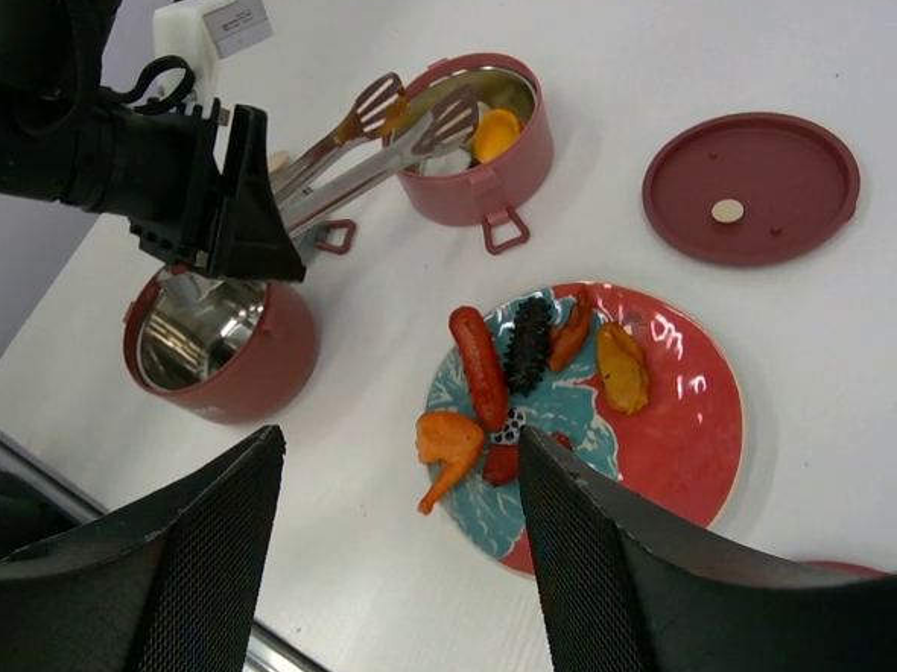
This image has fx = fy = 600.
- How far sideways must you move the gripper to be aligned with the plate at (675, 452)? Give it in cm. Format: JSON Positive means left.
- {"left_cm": -17.5}
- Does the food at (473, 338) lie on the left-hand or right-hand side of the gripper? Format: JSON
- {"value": "right"}
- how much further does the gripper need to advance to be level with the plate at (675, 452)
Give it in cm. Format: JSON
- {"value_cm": 11.4}
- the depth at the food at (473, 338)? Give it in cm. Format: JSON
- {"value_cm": 43.5}
